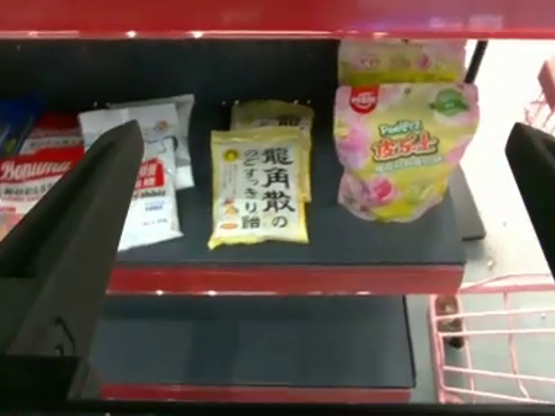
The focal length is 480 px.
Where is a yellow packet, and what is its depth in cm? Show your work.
Location: (256, 154)
Edges: (213, 188), (299, 185)
Size in the image = sqrt((299 - 213)^2 + (188 - 185)^2) = 86 px
Actual size ≈ 12.2 cm
Distance = focal length * actual size / size in the image = 480 * 12.2 / 86 = 68.1 cm
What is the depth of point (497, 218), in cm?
123.4
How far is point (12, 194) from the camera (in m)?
0.657
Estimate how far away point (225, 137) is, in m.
0.708
